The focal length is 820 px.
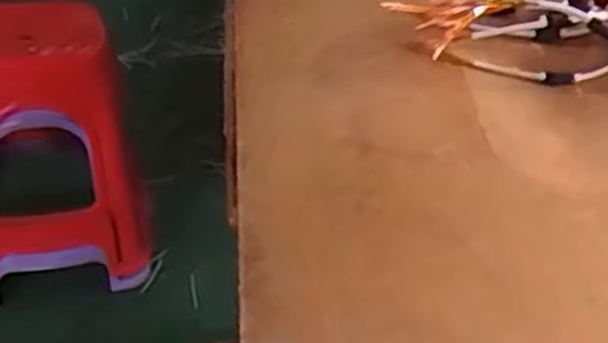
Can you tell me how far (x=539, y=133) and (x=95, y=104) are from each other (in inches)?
35.56

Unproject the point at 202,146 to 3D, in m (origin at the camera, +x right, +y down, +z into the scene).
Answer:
(-0.251, -0.062, 2.064)

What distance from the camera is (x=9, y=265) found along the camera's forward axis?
1.554 metres

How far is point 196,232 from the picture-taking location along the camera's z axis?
6.049 ft

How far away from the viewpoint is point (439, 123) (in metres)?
0.812

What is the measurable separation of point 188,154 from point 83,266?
1.714 feet

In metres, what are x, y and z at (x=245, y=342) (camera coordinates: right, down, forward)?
(-0.039, 0.112, 0.546)

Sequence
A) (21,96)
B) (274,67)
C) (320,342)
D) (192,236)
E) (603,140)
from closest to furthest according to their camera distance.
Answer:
(320,342)
(603,140)
(274,67)
(21,96)
(192,236)

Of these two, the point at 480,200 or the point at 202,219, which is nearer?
the point at 480,200

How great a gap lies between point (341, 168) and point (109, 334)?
1.163 m

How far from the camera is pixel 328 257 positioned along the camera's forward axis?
61.8cm

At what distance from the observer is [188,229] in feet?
6.086

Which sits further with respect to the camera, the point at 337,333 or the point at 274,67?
the point at 274,67

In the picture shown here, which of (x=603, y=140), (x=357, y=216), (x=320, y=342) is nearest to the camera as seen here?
(x=320, y=342)

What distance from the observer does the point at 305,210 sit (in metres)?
0.668

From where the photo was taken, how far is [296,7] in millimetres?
1053

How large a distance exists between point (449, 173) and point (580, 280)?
0.553ft

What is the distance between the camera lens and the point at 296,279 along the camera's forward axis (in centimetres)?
59.6

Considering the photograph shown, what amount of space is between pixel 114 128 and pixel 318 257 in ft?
3.275

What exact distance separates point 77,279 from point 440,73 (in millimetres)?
1053

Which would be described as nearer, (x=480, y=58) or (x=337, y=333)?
(x=337, y=333)

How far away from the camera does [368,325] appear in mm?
561

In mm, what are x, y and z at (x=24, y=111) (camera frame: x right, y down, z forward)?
(-481, -103, 1446)
